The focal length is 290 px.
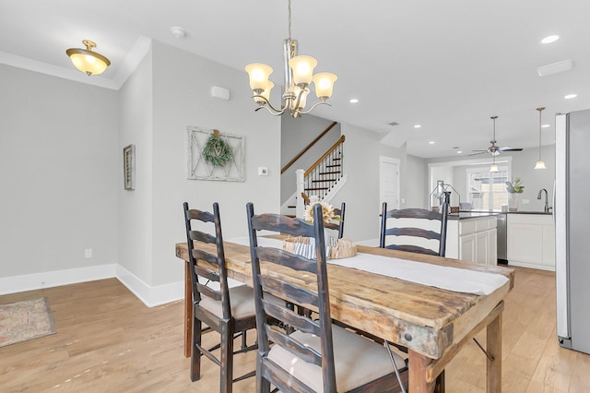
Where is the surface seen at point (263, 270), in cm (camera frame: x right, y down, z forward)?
(-15, 34, 135)

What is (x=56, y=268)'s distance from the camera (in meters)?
3.69

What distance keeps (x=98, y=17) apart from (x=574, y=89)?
5.95 metres

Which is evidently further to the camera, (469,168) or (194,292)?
(469,168)

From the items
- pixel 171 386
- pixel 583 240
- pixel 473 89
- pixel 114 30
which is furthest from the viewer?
pixel 473 89

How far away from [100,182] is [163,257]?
1772 millimetres

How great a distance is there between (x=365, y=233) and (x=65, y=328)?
16.9 feet

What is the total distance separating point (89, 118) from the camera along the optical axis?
3939mm

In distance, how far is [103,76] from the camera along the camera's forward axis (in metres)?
3.93

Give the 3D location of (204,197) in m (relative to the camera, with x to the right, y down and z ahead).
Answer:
(-1.05, 0.02, 3.41)

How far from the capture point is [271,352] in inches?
46.7

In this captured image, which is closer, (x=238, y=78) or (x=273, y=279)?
(x=273, y=279)

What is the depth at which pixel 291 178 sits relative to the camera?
6.58 m

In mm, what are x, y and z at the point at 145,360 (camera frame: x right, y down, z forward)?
(-1027, 1122, 2018)

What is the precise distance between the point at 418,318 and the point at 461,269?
678mm

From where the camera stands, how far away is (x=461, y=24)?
270 centimetres

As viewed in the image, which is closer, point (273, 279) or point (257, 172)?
point (273, 279)

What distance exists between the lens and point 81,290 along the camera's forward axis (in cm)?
349

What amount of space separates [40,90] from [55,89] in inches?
6.4

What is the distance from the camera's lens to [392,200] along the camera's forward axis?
7.09 m

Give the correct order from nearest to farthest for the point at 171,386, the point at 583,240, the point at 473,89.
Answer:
1. the point at 171,386
2. the point at 583,240
3. the point at 473,89

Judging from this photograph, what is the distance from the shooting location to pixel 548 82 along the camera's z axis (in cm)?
398

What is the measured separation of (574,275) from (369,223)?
4.31 metres
